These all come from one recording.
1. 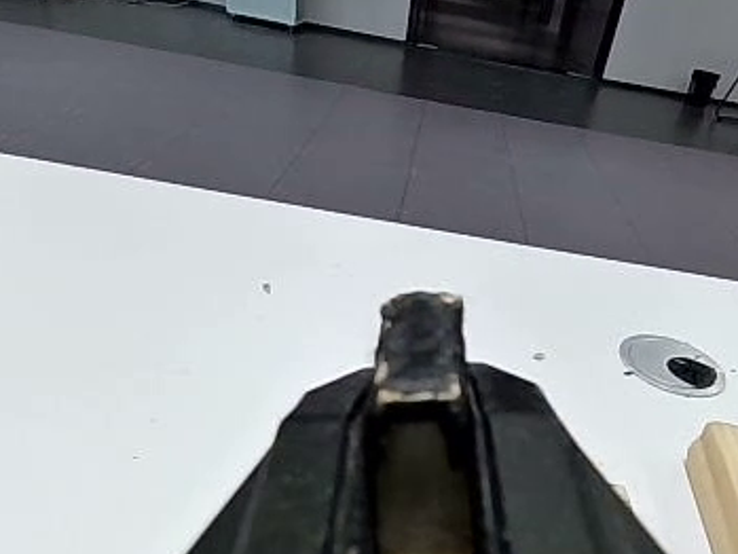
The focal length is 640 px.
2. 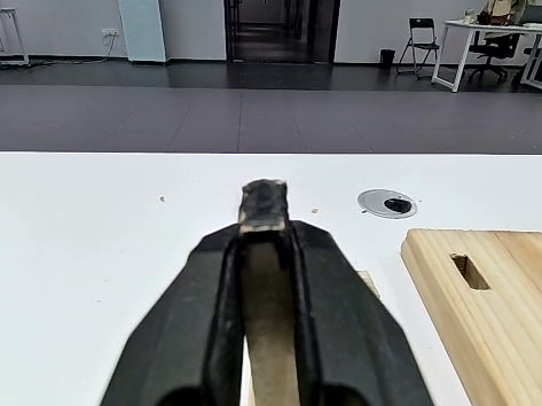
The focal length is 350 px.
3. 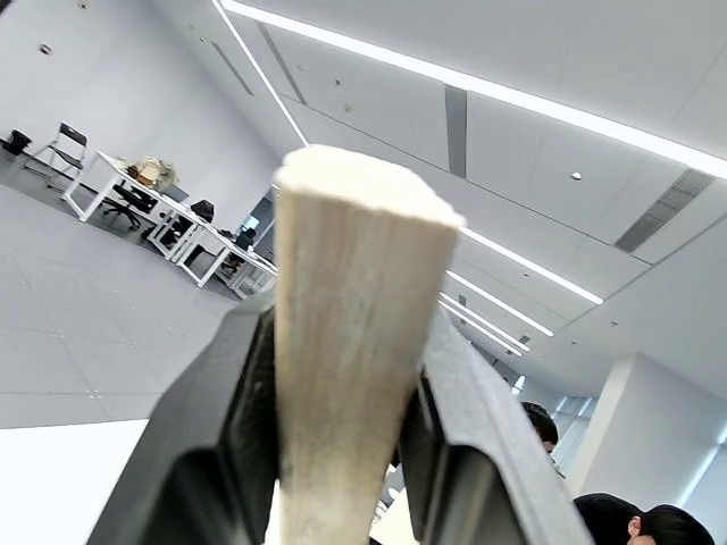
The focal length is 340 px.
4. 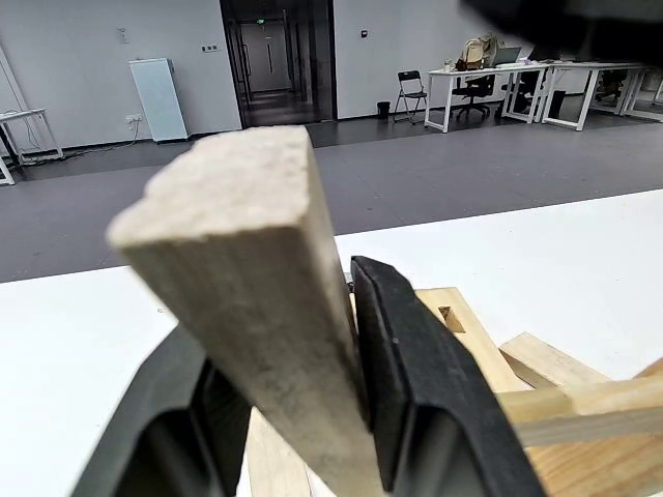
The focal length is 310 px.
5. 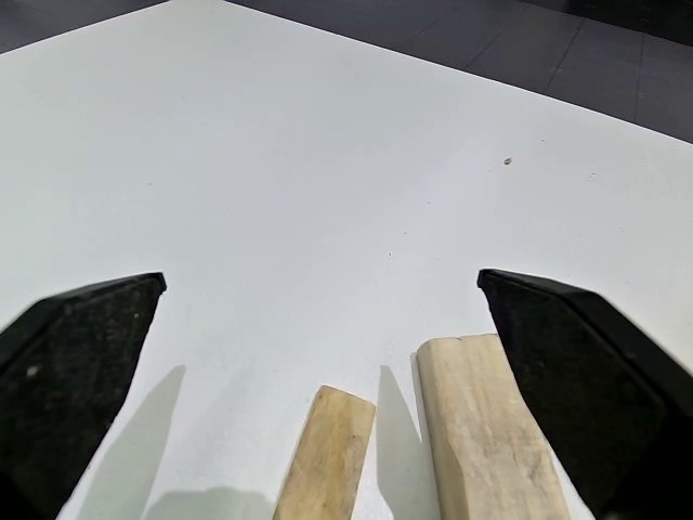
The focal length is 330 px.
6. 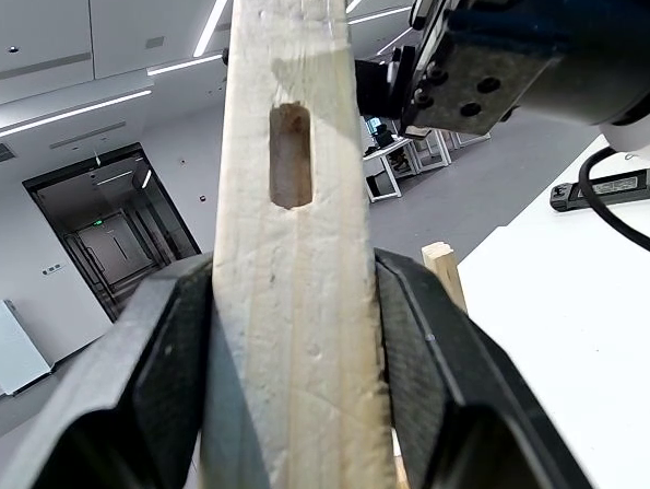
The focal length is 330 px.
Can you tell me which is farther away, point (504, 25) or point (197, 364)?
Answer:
Point (504, 25)
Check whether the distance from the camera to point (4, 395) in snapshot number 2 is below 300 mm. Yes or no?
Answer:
Yes
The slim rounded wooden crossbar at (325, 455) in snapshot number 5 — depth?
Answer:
125 mm
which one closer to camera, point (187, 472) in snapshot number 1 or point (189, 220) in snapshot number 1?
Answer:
Point (187, 472) in snapshot number 1
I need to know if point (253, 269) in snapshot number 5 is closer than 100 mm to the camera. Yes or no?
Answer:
No
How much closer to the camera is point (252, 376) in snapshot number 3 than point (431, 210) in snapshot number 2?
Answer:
271 mm
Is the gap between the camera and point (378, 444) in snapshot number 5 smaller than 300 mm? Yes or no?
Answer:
Yes
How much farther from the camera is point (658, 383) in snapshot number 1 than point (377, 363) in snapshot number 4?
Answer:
269 mm
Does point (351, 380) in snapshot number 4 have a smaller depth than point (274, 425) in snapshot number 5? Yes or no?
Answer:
Yes
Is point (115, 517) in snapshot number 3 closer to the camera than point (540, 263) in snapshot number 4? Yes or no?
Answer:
Yes
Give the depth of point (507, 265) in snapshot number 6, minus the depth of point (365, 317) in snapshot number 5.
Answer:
386 mm
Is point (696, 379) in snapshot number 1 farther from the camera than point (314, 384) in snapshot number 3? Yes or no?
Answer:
Yes
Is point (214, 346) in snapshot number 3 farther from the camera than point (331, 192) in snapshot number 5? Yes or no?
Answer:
No
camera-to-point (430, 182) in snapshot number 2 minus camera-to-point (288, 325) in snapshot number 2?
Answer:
301 mm
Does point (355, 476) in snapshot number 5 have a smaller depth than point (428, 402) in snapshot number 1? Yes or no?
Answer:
No
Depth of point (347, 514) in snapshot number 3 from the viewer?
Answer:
77 mm
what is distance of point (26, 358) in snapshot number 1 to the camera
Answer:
298 mm
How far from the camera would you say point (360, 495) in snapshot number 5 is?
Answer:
122 mm
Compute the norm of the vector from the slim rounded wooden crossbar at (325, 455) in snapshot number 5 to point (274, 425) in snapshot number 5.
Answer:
25 mm
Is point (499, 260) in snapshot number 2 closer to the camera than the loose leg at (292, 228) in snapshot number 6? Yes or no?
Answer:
No
